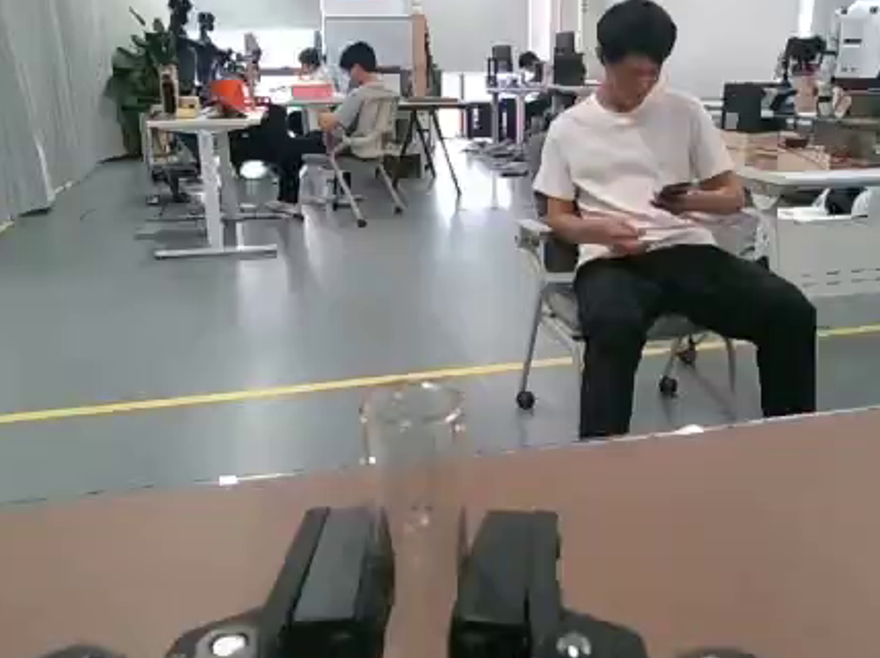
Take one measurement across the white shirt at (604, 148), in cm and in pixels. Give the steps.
Actual span ≈ 39.5 cm
Edge pixels: (550, 129), (699, 182)
Span in pixels = √((699 − 550)² + (182 − 129)²) = 158 px
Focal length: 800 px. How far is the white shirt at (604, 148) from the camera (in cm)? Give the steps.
Distance = focal length × actual span ÷ span in pixels = 800 × 39.5 ÷ 158 = 200.0 cm
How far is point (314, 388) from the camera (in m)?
2.736
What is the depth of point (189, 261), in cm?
430.2
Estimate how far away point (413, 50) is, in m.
6.376
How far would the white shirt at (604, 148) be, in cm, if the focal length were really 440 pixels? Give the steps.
Distance = focal length × actual span ÷ span in pixels = 440 × 39.5 ÷ 158 = 110.0 cm
